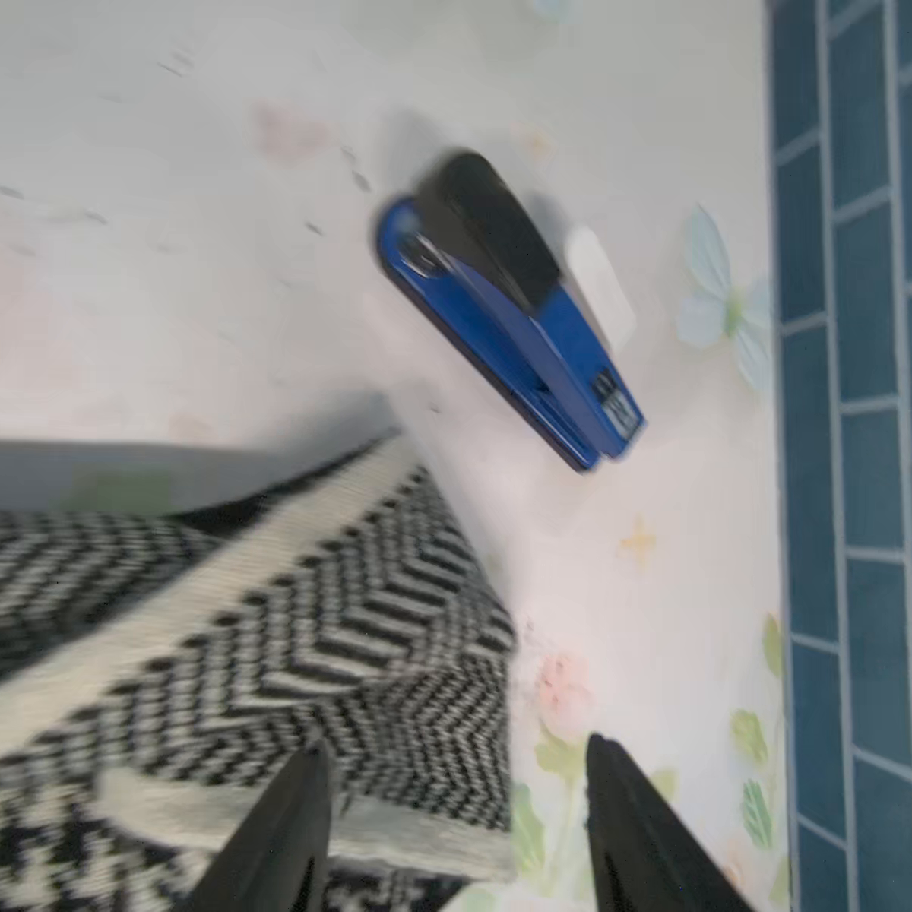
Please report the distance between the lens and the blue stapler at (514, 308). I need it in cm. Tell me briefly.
20.9 cm, roughly.
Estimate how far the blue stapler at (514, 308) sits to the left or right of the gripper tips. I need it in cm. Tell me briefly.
About 2.8 cm to the right.
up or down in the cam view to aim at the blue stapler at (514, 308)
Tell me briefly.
Up, in its own frame.
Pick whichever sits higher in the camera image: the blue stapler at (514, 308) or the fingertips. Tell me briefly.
The blue stapler at (514, 308) is higher in the camera image.
